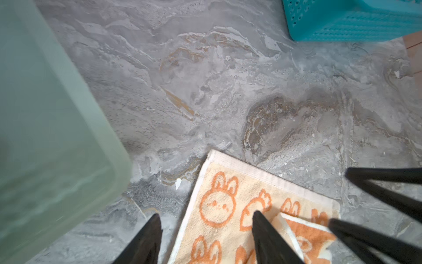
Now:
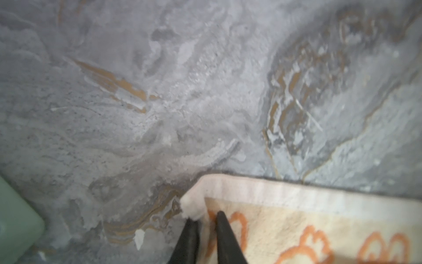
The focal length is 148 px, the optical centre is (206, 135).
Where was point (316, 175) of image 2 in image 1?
[262, 165]
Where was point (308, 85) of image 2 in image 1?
[261, 125]
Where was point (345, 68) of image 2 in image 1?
[276, 121]
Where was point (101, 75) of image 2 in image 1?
[175, 99]
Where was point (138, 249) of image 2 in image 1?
[176, 189]
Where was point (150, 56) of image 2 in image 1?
[198, 96]
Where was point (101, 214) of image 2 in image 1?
[161, 167]
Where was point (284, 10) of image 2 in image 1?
[255, 92]
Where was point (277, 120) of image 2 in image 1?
[248, 137]
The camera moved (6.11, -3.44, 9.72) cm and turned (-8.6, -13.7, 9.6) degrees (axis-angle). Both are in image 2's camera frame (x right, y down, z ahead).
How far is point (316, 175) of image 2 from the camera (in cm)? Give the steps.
Same point in image 1: (262, 165)
Lens distortion: small
With the camera's turn undone = (262, 165) rotated by (8.6, 13.7, -9.6) degrees = (309, 131)
Disparity in y = 131 - 175 = -44 px
Pixels from centre = 131 - 135 = -4 px
Depth = (focal length × move down - pixels from centre × move ahead) / disparity = (148 × (-3.44) - (-4) × 9.72) / (-44) = (-509.12 - (-38.88)) / (-44) = -470.24 / (-44) = 10.7 cm
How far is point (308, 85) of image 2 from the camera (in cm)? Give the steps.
Same point in image 1: (261, 125)
Lens distortion: small
With the camera's turn undone = (261, 125) rotated by (8.6, 13.7, -9.6) degrees = (303, 85)
Disparity in x = 303 - 308 = -5 px, too small to triangulate
Depth ≈ 9.8 cm
